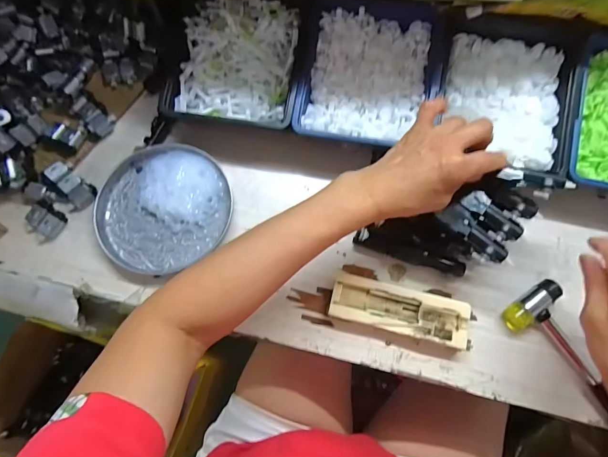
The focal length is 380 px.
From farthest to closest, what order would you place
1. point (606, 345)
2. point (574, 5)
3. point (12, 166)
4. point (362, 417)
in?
point (362, 417)
point (12, 166)
point (574, 5)
point (606, 345)

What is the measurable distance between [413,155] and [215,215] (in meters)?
0.23

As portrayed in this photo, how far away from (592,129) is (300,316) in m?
0.38

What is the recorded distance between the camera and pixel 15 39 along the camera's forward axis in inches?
16.86

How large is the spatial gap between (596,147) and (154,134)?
0.50 metres

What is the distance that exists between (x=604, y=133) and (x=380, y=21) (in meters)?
0.27

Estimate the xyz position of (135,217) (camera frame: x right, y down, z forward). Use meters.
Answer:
(-0.189, -0.013, 0.434)

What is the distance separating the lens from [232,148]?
1.448 ft

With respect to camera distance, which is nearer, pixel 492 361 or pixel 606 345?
pixel 606 345

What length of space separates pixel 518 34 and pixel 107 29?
47.7 cm

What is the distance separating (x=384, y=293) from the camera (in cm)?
38.4

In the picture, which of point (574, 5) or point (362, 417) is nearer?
point (574, 5)

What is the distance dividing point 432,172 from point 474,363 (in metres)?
0.22

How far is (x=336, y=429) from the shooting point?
1.580ft

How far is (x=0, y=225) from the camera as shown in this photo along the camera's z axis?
432mm

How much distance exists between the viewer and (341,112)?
0.41m

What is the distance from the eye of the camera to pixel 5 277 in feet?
1.38

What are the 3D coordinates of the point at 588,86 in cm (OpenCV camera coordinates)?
(31.2, -15.4, 39.2)

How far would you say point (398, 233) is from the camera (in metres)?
0.39

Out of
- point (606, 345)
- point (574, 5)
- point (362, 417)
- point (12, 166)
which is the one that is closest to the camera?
point (606, 345)

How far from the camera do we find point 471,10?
0.34m

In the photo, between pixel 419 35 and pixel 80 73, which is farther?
pixel 80 73

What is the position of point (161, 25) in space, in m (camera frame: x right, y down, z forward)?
(-0.172, -0.248, 0.459)
